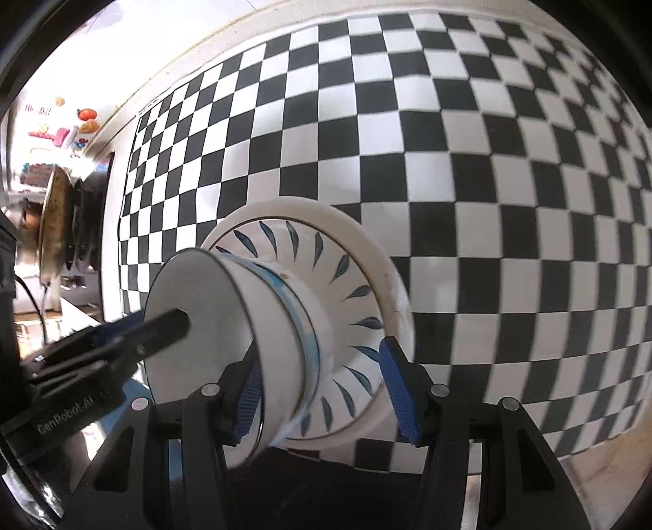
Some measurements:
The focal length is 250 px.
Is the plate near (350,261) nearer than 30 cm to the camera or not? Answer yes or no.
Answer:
Yes.
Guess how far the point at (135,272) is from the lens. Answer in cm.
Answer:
32.5 cm.
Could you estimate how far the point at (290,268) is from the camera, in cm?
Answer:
19.7 cm.
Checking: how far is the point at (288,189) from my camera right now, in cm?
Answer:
22.3 cm.
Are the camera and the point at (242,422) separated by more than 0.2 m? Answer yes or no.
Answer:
No.
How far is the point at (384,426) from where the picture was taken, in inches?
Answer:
7.9 in.
